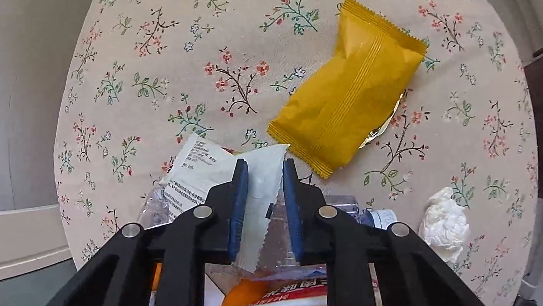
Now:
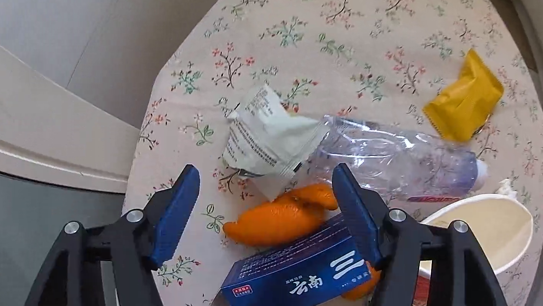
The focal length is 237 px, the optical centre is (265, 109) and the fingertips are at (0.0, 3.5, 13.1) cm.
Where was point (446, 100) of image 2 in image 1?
[296, 112]
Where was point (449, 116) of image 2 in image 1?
[305, 135]
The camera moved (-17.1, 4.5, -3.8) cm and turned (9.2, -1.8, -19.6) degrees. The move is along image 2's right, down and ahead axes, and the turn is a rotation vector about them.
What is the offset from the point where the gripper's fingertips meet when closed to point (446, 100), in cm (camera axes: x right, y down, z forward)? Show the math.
In image 1: (296, 112)
Lens distortion: too large to triangulate
Depth by eye ≈ 19.5 cm
Right of the camera ≈ 19.0 cm
Down from the camera ≈ -0.9 cm
From the fingertips = (right, down, depth) − fingertips = (19.0, -0.9, 19.5) − (0.0, 3.5, 13.1) = (19.0, -4.4, 6.4) cm
If I closed now, would that point be between the fingertips? no
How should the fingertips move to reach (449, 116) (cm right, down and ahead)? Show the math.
In image 1: (305, 135)
Lens distortion: too large to triangulate
Depth by eye ≈ 19.1 cm
Right of the camera ≈ 19.1 cm
Down from the camera ≈ 0.8 cm
From the fingertips = (right, down, depth) − fingertips = (19.1, 0.8, 19.1) − (0.0, 3.5, 13.1) = (19.1, -2.7, 6.0) cm
If I closed now, would that point be between the fingertips? no
